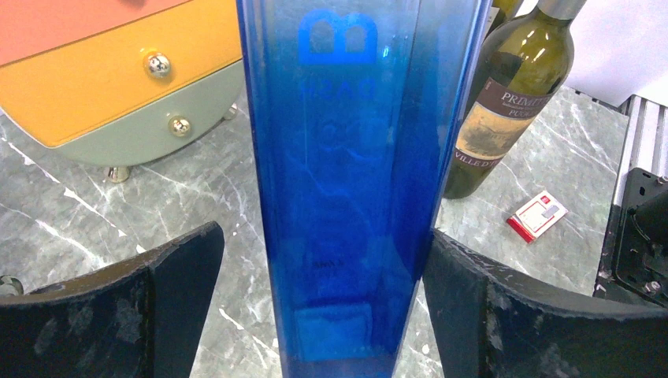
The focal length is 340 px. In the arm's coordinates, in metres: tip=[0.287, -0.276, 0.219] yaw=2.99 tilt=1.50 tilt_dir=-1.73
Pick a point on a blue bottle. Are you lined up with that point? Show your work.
Blue bottle: pixel (358, 64)
Where the gripper would land if lowered straight down: (319, 230)
Error right in the image ≈ 0.004 m
Error up in the image ≈ 0.005 m
Image right, in the arm's axes = (cos(yaw), sin(yaw)) = (cos(2.99), sin(2.99)) = (-0.989, 0.151)
Image up, in the arm's axes = (-sin(yaw), cos(yaw)) = (-0.151, -0.989)
Move = error right × image right + error up × image up = 0.004 × (-0.989, 0.151) + 0.005 × (-0.151, -0.989) = (-0.005, -0.004) m
Target = tip + move = (0.287, -0.276) + (-0.005, -0.004) = (0.282, -0.280) m
Length of the move = √((-0.005)² + (-0.004)²) = 0.006 m
Lined up (within 0.02 m)? 0.006 < 0.02, so yes
